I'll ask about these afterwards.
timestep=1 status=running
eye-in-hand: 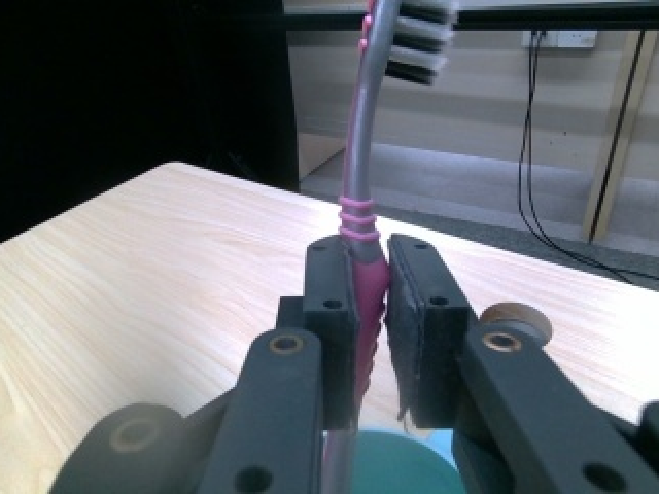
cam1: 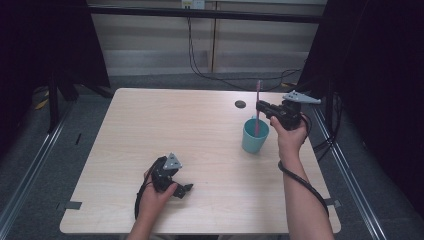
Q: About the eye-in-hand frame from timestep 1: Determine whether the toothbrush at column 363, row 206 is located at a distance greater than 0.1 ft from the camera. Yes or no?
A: yes
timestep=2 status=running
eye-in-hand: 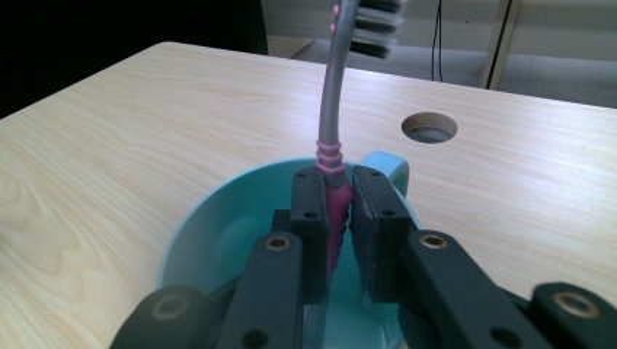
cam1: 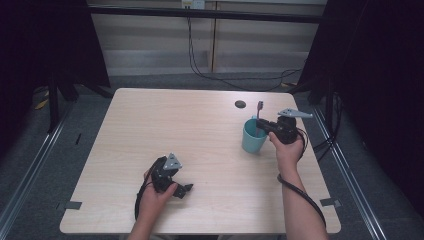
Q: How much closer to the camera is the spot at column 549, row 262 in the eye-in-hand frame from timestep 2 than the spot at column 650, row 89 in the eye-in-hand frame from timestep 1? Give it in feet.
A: 3.1 ft
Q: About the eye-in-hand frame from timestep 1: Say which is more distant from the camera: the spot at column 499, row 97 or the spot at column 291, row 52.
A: the spot at column 291, row 52
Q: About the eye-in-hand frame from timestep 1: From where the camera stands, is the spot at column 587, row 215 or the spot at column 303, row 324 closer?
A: the spot at column 303, row 324
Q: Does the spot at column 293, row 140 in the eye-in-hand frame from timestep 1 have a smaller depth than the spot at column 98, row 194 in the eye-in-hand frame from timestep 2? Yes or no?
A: no
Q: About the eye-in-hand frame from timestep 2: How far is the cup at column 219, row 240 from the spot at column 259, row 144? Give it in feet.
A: 0.6 ft
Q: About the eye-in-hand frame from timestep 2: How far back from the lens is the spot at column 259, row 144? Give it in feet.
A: 1.0 ft
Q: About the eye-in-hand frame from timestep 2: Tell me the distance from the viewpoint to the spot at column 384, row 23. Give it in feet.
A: 0.3 ft
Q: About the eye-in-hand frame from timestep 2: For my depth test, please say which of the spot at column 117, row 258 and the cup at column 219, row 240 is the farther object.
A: the spot at column 117, row 258
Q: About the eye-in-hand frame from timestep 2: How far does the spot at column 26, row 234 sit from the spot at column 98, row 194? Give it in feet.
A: 0.2 ft
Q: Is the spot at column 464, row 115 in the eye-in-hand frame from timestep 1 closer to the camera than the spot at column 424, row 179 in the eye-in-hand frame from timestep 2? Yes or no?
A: no
